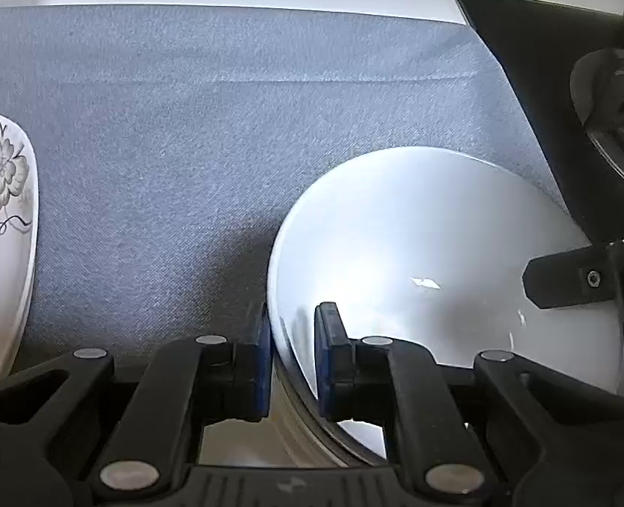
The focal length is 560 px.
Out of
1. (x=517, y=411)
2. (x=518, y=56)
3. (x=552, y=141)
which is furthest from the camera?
(x=518, y=56)

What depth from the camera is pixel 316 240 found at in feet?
0.606

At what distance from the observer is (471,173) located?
0.640 feet

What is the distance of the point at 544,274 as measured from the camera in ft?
0.593

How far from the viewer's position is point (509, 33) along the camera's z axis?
0.429 meters

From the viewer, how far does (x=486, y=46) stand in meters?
0.399

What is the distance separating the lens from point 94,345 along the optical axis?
0.825 ft

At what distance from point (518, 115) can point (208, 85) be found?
208 mm

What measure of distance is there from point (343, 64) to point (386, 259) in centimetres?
21.2

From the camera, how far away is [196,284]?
275mm

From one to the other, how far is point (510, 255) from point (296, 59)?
0.233 metres

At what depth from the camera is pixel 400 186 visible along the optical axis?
7.75 inches

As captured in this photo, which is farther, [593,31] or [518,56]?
[593,31]

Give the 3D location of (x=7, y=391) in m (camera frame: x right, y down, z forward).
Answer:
(-0.048, 0.024, 0.078)

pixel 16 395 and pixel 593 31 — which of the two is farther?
pixel 593 31

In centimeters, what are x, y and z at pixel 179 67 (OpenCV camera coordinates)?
(-8.9, -12.4, 35.2)

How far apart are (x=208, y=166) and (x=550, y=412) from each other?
26.2 centimetres

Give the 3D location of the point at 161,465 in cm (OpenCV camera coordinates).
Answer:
(-1.9, 2.7, 6.5)

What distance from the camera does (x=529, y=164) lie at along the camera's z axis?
0.322 m

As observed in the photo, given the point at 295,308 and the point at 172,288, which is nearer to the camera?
the point at 295,308

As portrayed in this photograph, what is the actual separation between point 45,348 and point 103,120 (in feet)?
0.495

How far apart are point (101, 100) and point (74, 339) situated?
0.163 metres

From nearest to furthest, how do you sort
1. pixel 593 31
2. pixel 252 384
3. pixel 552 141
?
pixel 252 384 → pixel 552 141 → pixel 593 31
